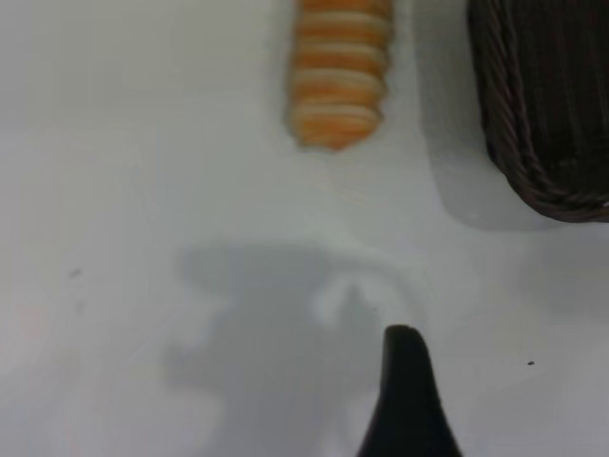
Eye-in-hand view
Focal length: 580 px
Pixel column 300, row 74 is 3.1 cm above the table.
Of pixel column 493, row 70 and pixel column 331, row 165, pixel column 493, row 70 is higher.
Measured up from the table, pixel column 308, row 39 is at 3.2 cm.
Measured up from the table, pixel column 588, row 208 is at 9.9 cm.
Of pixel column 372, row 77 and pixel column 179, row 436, pixel column 179, row 436 is lower.
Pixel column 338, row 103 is 3.8 cm above the table.
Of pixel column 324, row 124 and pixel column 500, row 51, pixel column 500, row 51 is higher.
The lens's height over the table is 38.4 cm.
